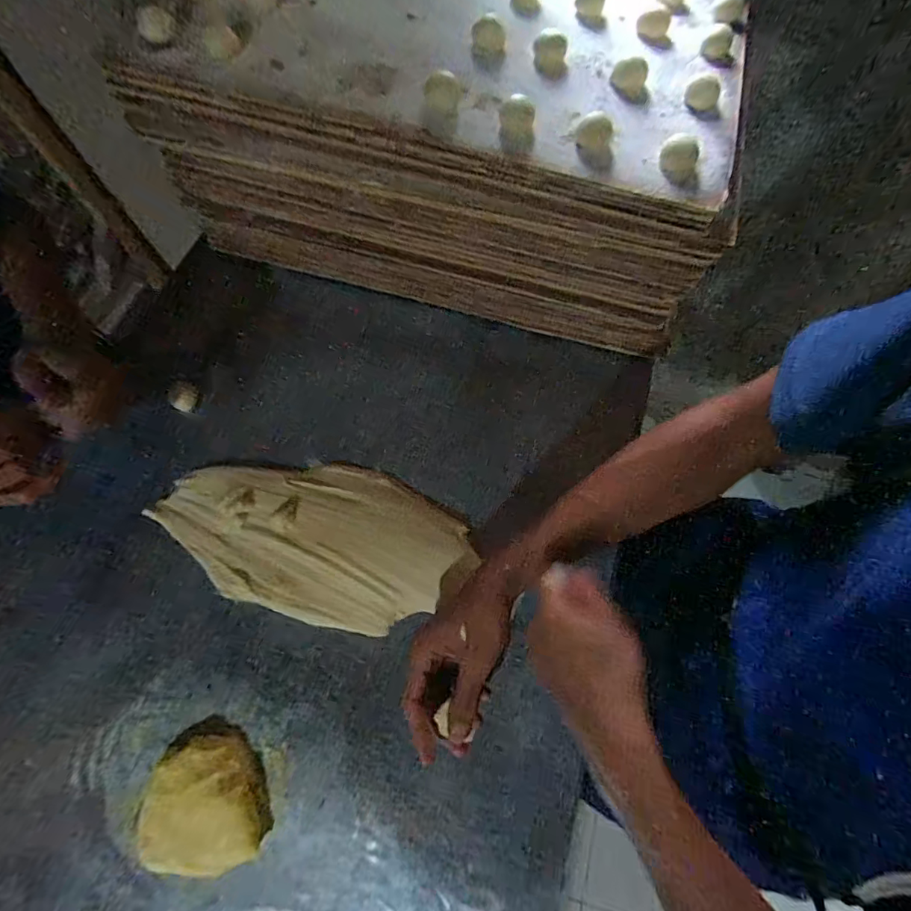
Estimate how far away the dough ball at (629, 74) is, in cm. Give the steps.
Edges: (630, 57), (630, 97)
True span ≈ 3.9 cm
Apparent span = 97 - 57 = 40 px
Focal length ≈ 480 px
Depth = focal length · true span / apparent span = 480 · 3.9 / 40 = 46.8 cm
